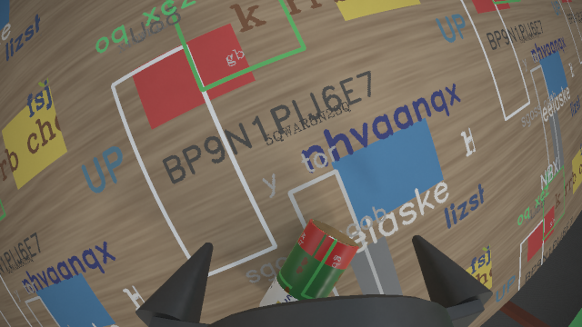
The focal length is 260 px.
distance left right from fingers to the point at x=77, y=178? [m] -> Left by 0.124m
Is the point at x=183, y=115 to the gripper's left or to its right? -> Left
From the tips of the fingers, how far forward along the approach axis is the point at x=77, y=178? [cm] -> 0.9cm
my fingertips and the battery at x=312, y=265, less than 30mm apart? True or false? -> True
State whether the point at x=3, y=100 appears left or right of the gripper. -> Left
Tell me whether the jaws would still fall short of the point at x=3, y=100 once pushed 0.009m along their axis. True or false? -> True
